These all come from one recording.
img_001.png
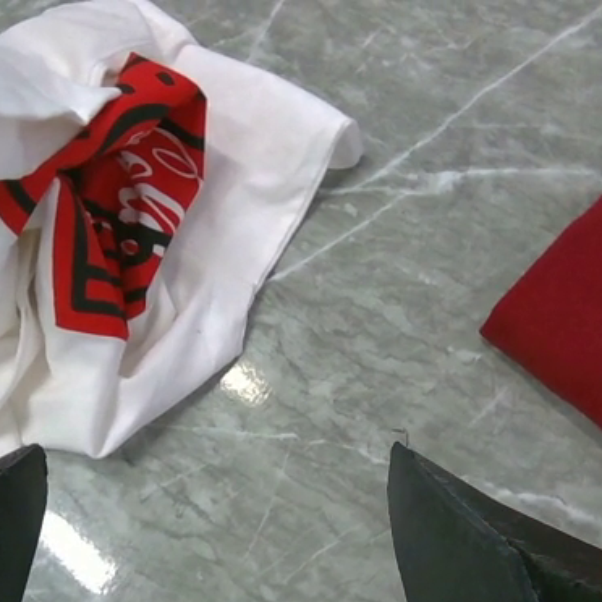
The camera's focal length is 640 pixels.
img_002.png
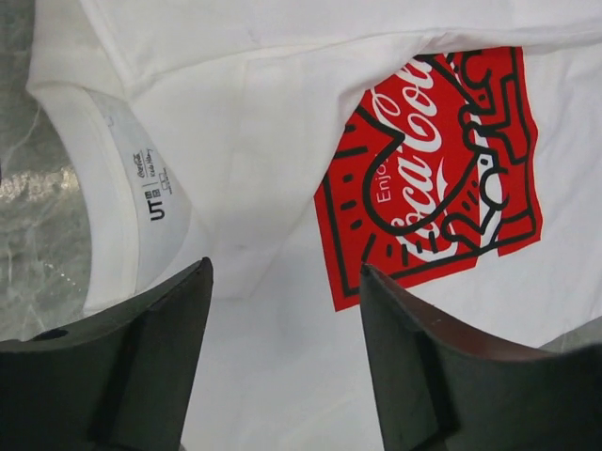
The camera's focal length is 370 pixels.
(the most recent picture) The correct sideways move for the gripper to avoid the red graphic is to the left.
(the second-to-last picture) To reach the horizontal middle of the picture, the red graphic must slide right.
